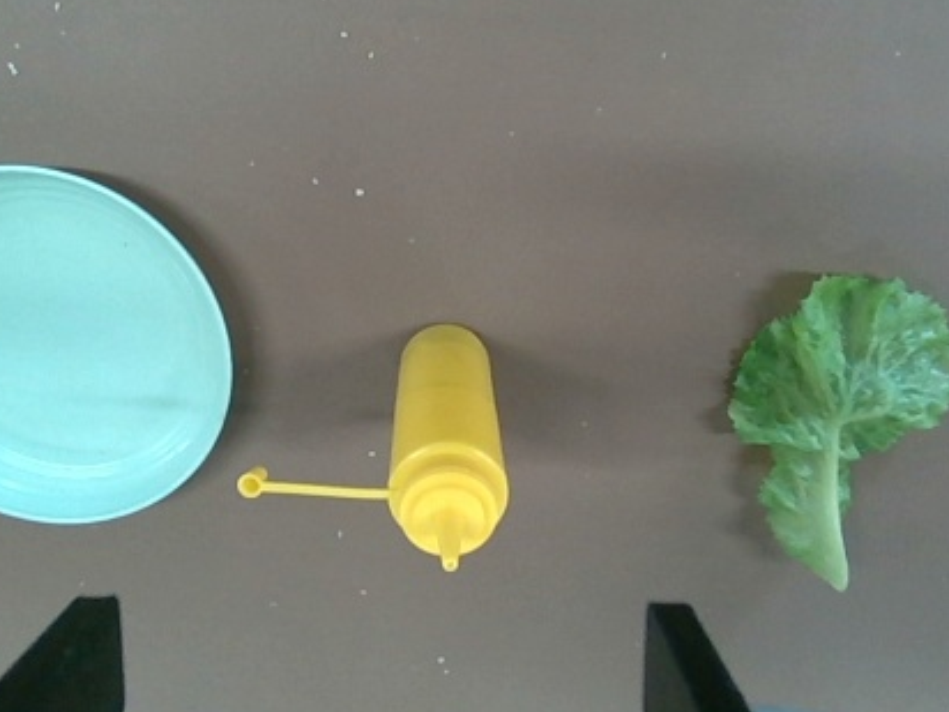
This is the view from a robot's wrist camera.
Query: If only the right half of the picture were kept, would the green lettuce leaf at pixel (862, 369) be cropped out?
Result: no
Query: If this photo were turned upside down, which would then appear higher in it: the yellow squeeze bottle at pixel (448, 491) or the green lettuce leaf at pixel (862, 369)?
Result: the yellow squeeze bottle
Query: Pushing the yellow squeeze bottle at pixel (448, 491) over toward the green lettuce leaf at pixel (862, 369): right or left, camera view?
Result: right
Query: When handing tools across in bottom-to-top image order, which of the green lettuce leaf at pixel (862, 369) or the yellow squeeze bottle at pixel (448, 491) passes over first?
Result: the yellow squeeze bottle
